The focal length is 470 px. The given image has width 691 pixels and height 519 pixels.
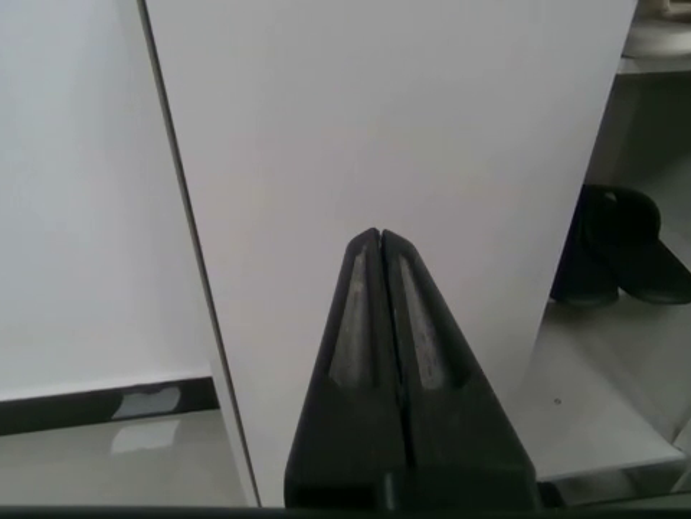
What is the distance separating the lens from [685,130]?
0.46 m

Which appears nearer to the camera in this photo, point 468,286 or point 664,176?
point 468,286

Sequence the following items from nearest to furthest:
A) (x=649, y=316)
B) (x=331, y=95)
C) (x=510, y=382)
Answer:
(x=331, y=95) → (x=510, y=382) → (x=649, y=316)

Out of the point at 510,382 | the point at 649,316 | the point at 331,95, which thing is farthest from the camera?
the point at 649,316

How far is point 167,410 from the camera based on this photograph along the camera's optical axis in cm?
66.7

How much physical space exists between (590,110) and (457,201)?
0.279 ft

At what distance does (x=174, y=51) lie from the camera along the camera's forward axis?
211 millimetres

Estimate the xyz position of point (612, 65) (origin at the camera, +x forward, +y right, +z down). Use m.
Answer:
(0.242, 0.138, -0.100)

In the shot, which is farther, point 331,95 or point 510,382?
point 510,382

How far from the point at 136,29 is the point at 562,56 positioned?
0.20 m

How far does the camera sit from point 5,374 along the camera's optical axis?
600 millimetres

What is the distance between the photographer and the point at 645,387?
52.9 cm

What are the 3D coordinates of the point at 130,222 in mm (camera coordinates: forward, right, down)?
(507, -233, -40)

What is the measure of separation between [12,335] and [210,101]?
20.19 inches

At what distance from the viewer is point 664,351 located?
1.644 ft

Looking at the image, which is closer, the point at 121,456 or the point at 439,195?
the point at 439,195

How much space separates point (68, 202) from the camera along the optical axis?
48.3cm

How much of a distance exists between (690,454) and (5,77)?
2.450ft

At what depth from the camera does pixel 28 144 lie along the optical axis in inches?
17.52

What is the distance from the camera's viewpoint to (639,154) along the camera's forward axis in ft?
1.71

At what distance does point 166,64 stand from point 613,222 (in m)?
0.42

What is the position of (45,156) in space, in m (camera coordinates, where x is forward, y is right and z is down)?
(0.453, -0.292, -0.100)

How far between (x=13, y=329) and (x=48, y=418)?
0.515 ft
